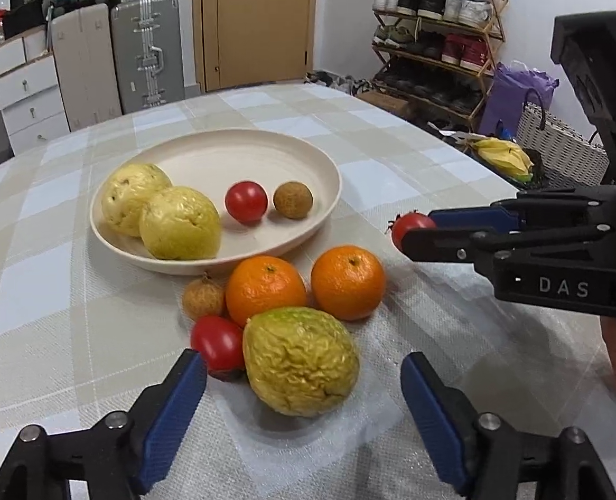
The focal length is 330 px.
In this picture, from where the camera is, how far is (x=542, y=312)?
0.747ft

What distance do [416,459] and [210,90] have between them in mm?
2743

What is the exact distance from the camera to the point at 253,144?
373mm

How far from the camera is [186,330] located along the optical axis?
0.202 metres

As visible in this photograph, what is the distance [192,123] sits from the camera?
0.466m

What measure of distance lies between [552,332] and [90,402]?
1.149 ft

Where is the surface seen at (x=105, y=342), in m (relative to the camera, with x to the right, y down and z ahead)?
(-0.139, 0.062, 0.185)

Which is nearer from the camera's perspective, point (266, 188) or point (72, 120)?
point (266, 188)

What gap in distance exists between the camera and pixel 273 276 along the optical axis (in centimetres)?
18.8

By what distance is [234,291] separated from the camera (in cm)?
18.8

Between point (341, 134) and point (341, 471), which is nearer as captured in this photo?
point (341, 471)

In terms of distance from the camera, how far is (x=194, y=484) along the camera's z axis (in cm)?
12.8

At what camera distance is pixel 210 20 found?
6.358 feet

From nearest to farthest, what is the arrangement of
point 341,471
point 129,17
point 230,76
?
point 341,471, point 129,17, point 230,76

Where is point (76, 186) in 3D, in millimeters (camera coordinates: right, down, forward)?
(-289, -85, 326)

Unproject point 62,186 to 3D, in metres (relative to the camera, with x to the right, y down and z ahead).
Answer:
(-0.315, -0.087, 0.325)

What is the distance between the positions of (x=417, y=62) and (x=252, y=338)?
2215 mm

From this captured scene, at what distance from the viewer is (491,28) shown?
1.237m

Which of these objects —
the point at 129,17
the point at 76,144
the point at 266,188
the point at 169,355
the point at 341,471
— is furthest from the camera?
the point at 129,17

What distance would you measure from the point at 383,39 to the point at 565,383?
2.187 meters

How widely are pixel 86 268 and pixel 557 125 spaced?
1.404m

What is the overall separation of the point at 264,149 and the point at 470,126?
1661mm
